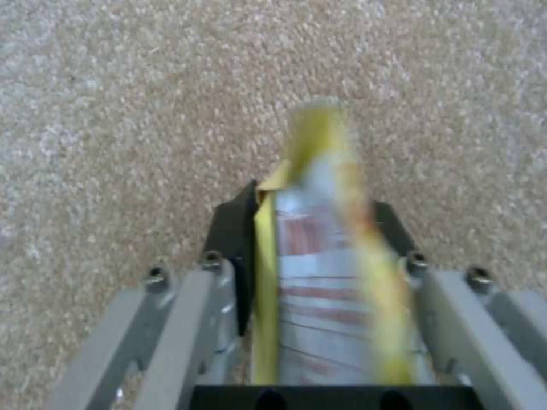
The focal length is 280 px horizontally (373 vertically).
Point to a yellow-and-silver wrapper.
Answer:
(319, 240)

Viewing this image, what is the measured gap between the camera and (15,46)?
6.34 inches
